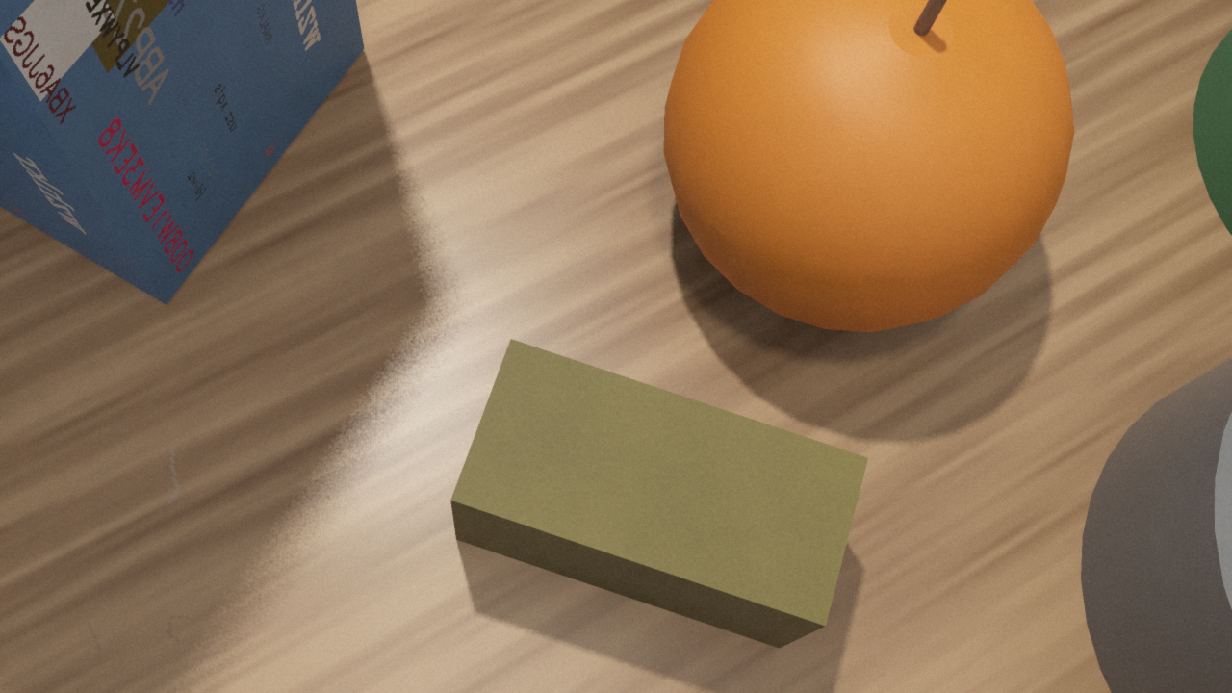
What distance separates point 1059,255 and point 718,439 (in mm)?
101

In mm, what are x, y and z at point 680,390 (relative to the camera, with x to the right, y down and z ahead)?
(13, 9, 249)

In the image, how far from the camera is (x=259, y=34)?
22.1 centimetres

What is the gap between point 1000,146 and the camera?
0.662 ft

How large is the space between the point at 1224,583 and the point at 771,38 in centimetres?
11.2

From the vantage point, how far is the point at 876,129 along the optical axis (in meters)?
0.198

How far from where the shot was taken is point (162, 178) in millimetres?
216

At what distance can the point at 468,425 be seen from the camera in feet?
0.796

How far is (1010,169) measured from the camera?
0.204 m

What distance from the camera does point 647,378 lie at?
0.249 m

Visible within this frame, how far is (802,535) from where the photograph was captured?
20.6 centimetres

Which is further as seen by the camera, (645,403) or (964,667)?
(964,667)

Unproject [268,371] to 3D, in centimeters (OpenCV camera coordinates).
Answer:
(-6.7, 0.5, 24.2)

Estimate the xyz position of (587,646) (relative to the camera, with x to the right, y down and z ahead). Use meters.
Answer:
(-0.005, 0.055, 0.231)

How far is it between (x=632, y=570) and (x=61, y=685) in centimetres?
10.3

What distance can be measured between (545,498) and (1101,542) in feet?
0.358

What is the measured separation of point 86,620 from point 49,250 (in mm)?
73

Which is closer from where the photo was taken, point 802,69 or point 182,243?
point 802,69

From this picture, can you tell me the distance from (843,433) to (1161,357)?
7.1cm

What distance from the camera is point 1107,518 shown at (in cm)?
23.8
